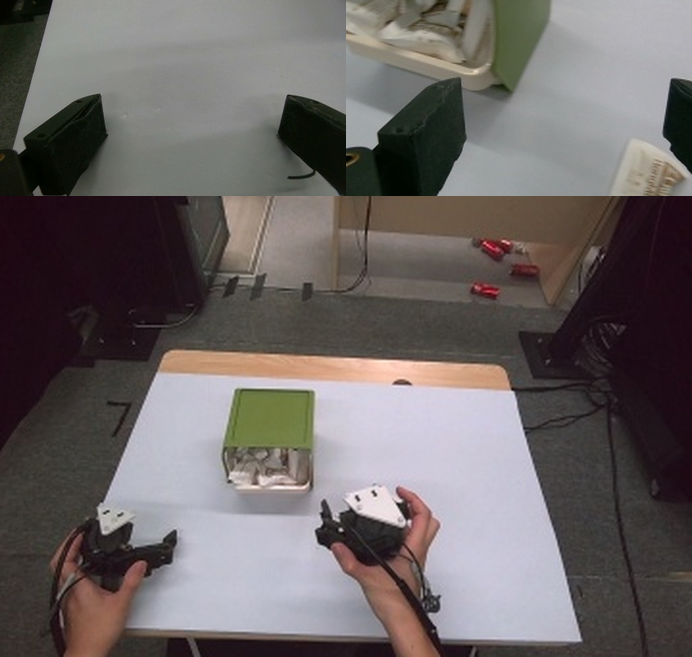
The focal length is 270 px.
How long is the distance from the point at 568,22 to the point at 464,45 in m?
0.152

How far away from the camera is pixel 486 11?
8.15 inches

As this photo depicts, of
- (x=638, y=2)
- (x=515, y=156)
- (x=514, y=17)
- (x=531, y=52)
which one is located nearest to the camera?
(x=514, y=17)

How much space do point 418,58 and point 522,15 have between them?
82 mm

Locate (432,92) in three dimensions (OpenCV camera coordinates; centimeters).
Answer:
(-2.6, -0.2, 8.6)

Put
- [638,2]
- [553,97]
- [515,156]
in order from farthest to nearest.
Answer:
[638,2] > [553,97] > [515,156]

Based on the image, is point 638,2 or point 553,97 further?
point 638,2

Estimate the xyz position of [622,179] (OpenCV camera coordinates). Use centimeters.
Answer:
(7.8, 6.1, 20.5)

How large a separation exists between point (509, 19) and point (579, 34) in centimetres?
14.0

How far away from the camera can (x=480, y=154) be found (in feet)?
0.725

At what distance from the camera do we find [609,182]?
0.204m

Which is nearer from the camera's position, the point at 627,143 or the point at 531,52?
the point at 627,143

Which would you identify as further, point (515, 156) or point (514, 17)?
point (515, 156)

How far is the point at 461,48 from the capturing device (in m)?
0.205

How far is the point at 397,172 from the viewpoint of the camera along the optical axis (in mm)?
69

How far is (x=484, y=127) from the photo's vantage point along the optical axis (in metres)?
0.235

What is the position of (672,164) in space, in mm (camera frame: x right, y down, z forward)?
(120, 52, 208)

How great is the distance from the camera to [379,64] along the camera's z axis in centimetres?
28.0

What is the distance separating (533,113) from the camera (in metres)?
0.241

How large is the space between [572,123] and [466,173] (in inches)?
3.68

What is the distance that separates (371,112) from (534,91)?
0.469ft

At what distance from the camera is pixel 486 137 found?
229 mm

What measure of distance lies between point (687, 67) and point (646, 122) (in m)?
0.090
